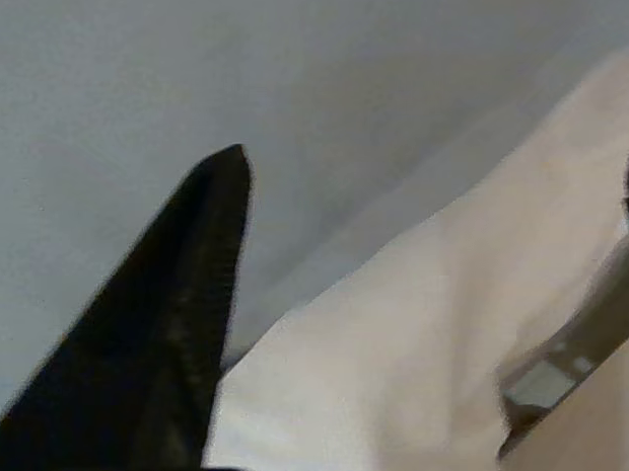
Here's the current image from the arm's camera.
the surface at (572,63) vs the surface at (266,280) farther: surface at (266,280)
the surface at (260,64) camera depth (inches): 11
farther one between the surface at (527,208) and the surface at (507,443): surface at (507,443)
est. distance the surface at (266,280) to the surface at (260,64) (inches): 4
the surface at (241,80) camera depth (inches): 11
